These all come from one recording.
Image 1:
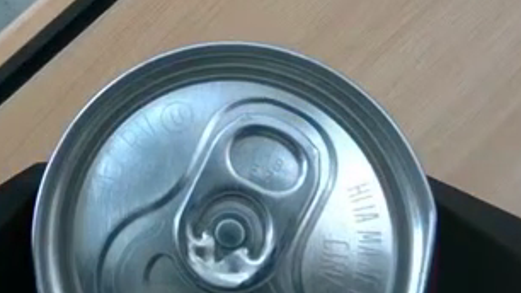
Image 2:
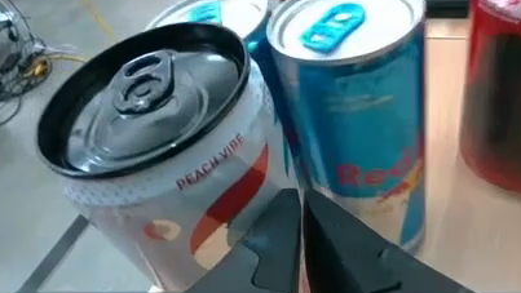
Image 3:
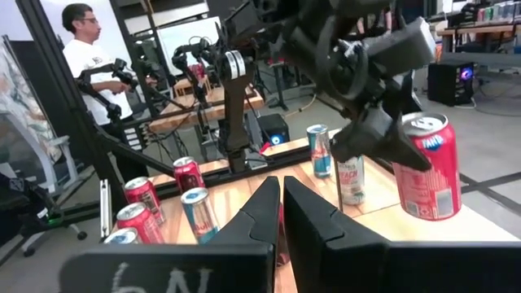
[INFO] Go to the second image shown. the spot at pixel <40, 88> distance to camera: 91.5 inches.
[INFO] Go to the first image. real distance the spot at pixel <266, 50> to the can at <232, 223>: 1.0 inches.
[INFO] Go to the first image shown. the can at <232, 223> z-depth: 3.1 inches.
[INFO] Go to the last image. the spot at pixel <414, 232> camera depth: 16.3 inches.
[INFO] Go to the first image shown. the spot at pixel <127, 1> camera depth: 7.9 inches.
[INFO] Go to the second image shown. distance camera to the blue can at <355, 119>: 5.5 inches.
